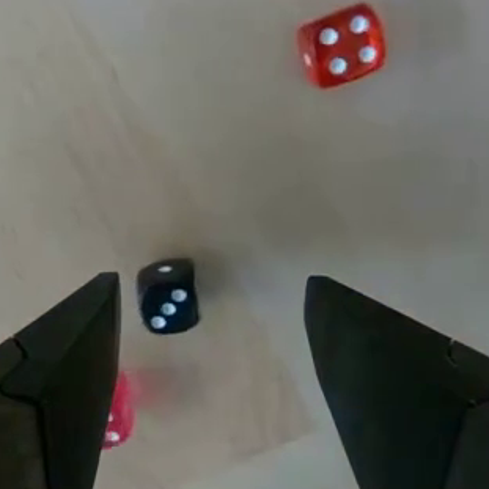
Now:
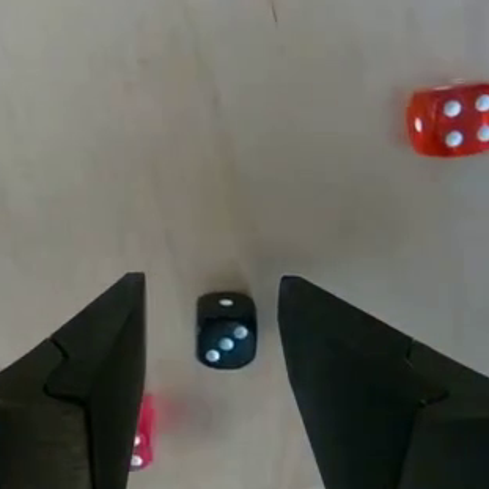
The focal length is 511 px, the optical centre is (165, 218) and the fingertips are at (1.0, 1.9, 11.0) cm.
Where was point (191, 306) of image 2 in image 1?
[133, 279]
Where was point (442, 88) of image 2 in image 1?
[317, 19]
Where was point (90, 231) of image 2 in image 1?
[31, 226]
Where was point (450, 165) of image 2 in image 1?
[345, 91]
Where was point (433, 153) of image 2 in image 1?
[325, 83]
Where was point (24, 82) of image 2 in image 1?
out of view
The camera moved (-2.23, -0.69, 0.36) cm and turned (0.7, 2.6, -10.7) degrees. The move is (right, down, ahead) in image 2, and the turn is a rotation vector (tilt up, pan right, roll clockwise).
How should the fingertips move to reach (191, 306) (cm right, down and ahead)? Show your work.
In image 1: (133, 279)
Lens distortion: small
Without the rotation = (133, 279) rotated by (-0.7, -2.6, 10.7) degrees = (98, 276)
Disparity in x = 98 - 191 = -93 px
Pixels from centre = 98 - 165 = -67 px
Depth = (focal length * move right - pixels from centre * move ahead) / disparity = (511 * (-2.23) - (-67) * 0.36) / (-93) = (-1139.53 - (-24.12)) / (-93) = -1115.41 / (-93) = 12.0 cm
Right of the camera = (x - centre x) * depth / focal length = (191 - 165) * 12.0 / 511 = 0.6 cm
Down from the camera = (y - centre y) * depth / focal length = (306 - 218) * 12.0 / 511 = 2.1 cm
Offset = (right, down, depth) - fingertips = (0.6, 2.1, 12.0) - (1.0, 1.9, 11.0) = (-0.4, 0.2, 1.0) cm
Is that point where the fingertips would close? maybe
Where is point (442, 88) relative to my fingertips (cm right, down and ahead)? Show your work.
In image 1: (317, 19)
Lens distortion: small
Without the rotation = (317, 19) rotated by (-0.7, -2.6, 10.7) degrees = (325, 58)
Disparity in x = 325 - 442 = -117 px
Pixels from centre = 325 - 165 = 160 px
Depth = (focal length * move right - pixels from centre * move ahead) / disparity = (511 * (-2.23) - 160 * 0.36) / (-117) = (-1139.53 - 57.6) / (-117) = -1197.13 / (-117) = 10.2 cm
Right of the camera = (x - centre x) * depth / focal length = (442 - 165) * 10.2 / 511 = 5.5 cm
Down from the camera = (y - centre y) * depth / focal length = (88 - 218) * 10.2 / 511 = -2.6 cm
Offset = (right, down, depth) - fingertips = (5.5, -2.6, 10.2) - (1.0, 1.9, 11.0) = (4.5, -4.5, -0.8) cm
Is that point where the fingertips would close? no
